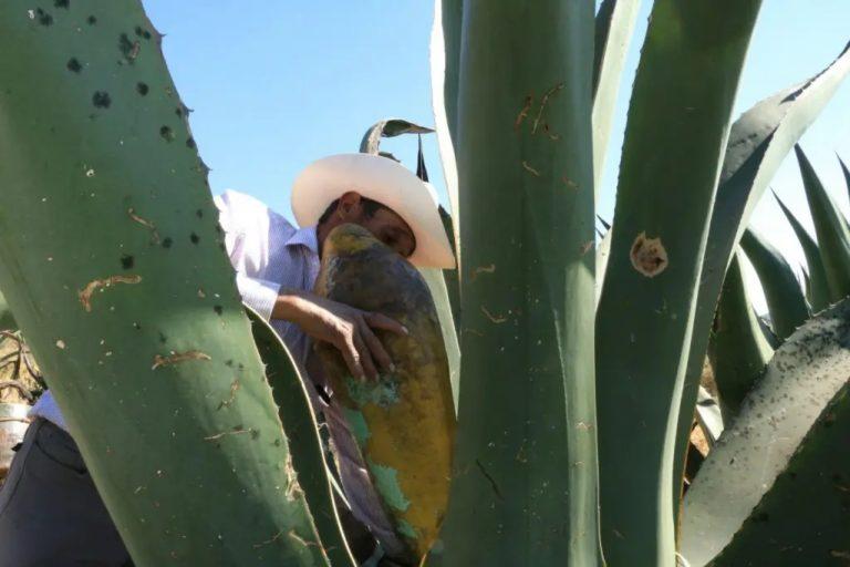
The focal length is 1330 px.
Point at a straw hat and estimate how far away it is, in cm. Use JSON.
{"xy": [380, 191], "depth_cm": 282.0}
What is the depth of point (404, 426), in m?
2.06
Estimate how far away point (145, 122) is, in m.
1.57
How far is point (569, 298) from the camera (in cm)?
169.2
